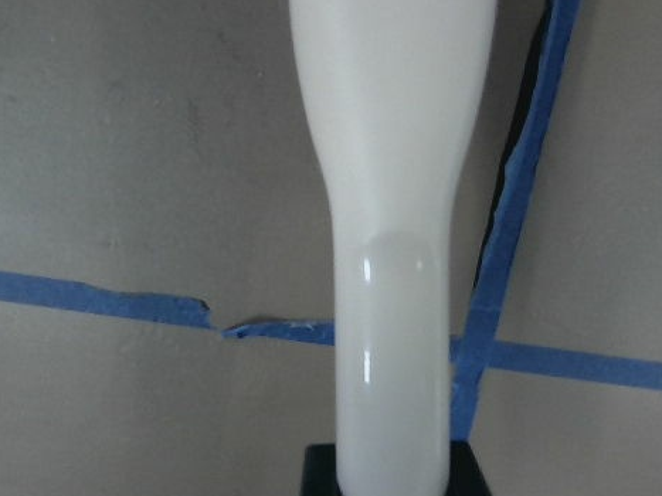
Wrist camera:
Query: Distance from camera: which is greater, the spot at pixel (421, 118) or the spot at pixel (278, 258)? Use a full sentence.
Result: As for the spot at pixel (421, 118) and the spot at pixel (278, 258), the farther away is the spot at pixel (278, 258).
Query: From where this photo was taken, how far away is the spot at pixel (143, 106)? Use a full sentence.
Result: Relative to the camera, the spot at pixel (143, 106) sits at a depth of 18.1 cm.
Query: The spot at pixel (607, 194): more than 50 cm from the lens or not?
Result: nope
